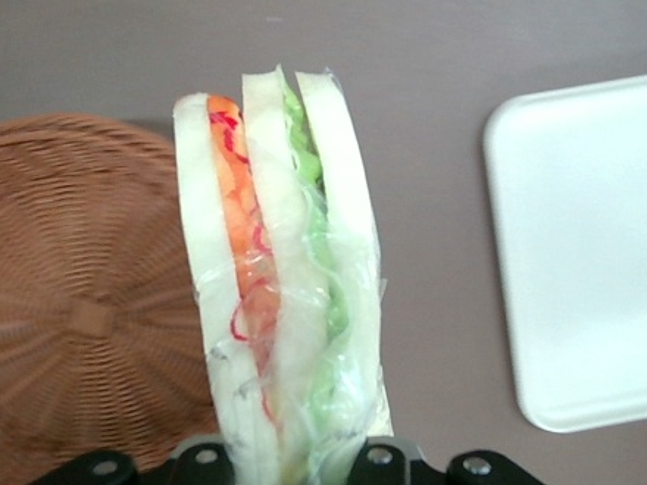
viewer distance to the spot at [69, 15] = 16.2 inches
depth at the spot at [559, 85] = 16.2 inches
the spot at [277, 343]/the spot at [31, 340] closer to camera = the spot at [277, 343]
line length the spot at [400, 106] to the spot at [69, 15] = 9.7 inches
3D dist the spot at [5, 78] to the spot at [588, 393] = 19.9 inches
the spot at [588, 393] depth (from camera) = 17.6 inches
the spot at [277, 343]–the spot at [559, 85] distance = 14.6 inches
